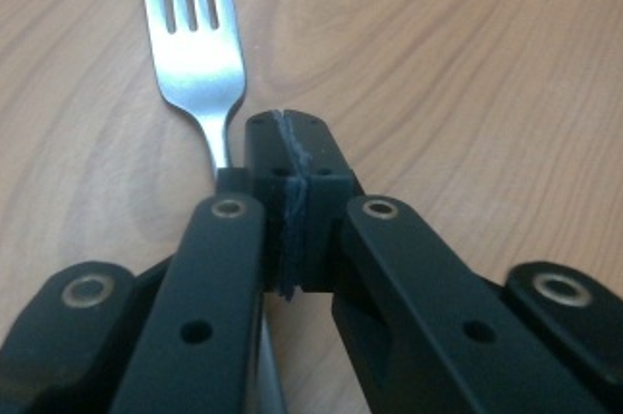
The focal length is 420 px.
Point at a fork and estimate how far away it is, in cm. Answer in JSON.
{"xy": [195, 47], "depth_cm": 11.3}
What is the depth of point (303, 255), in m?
0.086
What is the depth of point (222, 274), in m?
0.062
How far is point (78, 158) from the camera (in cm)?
10.5
